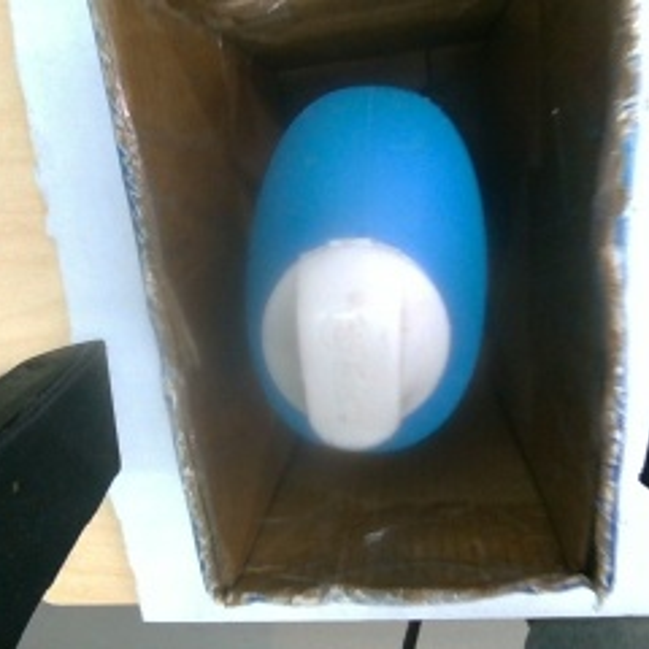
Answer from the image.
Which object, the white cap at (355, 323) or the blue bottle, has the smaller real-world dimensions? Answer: white cap
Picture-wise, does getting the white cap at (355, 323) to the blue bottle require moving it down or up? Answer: up
